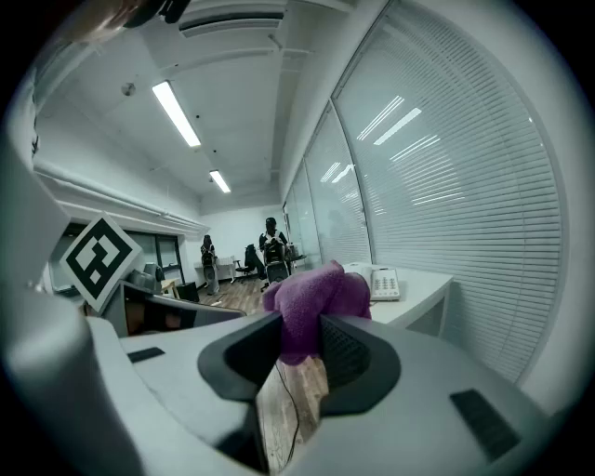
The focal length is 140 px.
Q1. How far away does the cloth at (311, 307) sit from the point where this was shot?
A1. Maybe 96 millimeters.

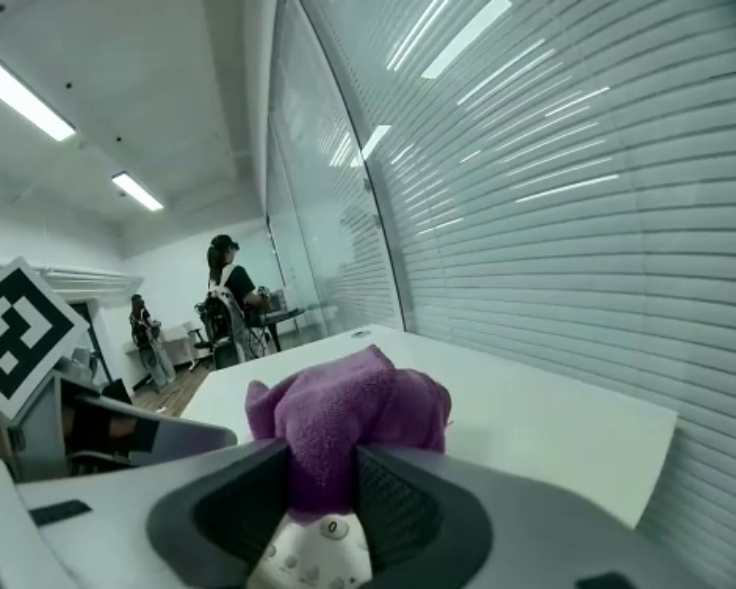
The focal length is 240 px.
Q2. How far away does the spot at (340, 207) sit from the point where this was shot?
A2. Maybe 915 millimeters.

